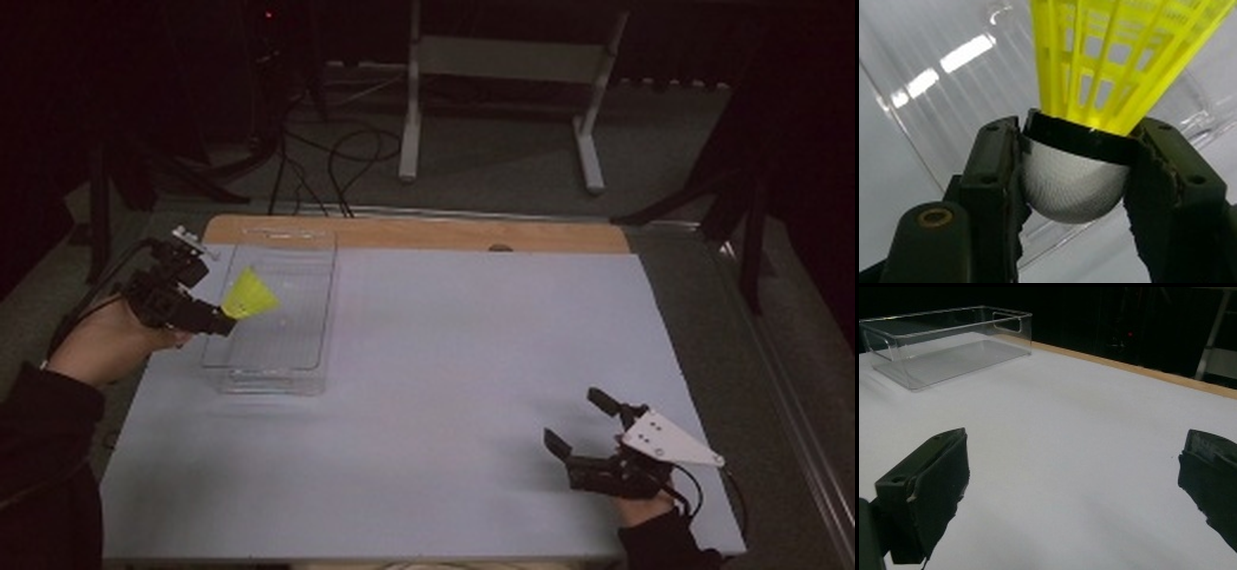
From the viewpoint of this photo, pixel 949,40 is 255 mm away.
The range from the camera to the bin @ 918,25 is 255 mm.
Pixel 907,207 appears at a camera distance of 245 mm.
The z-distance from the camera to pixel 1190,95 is 258 mm.
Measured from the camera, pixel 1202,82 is 259 mm away.
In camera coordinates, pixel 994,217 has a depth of 75 mm.
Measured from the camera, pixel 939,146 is 248 mm away.
